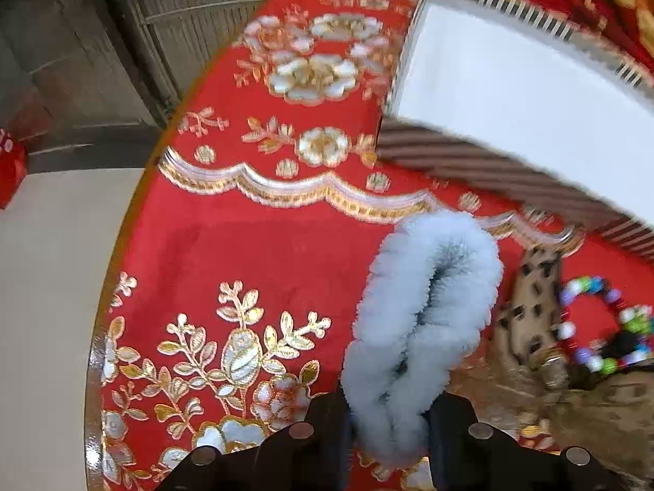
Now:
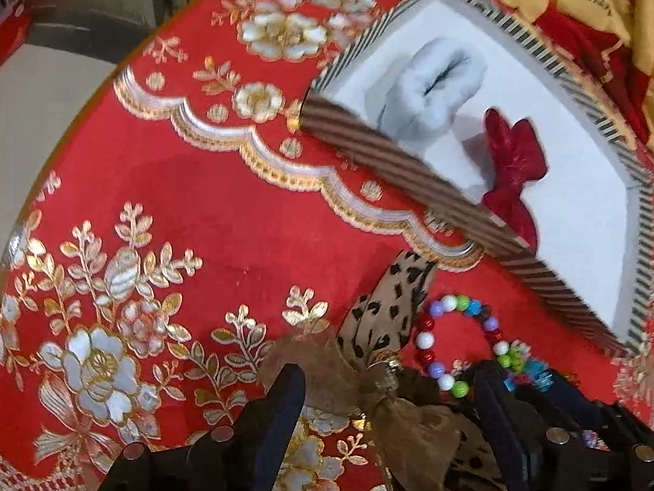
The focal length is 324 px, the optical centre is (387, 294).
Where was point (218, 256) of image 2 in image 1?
[343, 309]
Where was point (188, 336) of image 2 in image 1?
hidden
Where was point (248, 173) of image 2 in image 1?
[344, 218]
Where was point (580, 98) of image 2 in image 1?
[596, 54]
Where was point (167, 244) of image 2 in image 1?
[284, 313]
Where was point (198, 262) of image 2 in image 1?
[326, 322]
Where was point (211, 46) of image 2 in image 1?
[248, 106]
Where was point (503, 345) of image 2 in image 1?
[627, 313]
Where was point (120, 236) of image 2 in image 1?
[226, 319]
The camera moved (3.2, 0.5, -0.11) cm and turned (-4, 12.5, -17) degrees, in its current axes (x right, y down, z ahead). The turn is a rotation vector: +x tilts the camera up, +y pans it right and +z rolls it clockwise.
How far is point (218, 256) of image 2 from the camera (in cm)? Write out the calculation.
In image 1: (343, 309)
Lens distortion: too large to triangulate
Estimated depth ≈ 14.3 cm
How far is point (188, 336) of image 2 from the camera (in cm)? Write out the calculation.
In image 1: hidden, so can't triangulate
Estimated depth ≈ 13.5 cm
